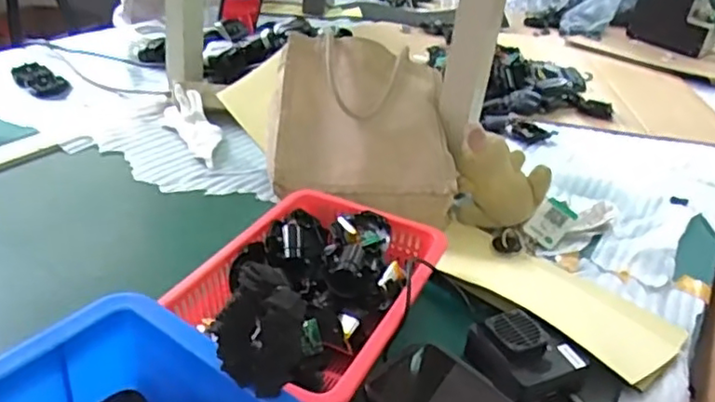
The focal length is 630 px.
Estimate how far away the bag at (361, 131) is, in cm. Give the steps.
Opposite edges: (363, 37), (364, 205)
Physical size ≈ 19.3 cm
Apparent size = √((364 - 363)² + (205 - 37)²) = 168 px
Distance = focal length · physical size / apparent size = 630 · 19.3 / 168 = 72.4 cm
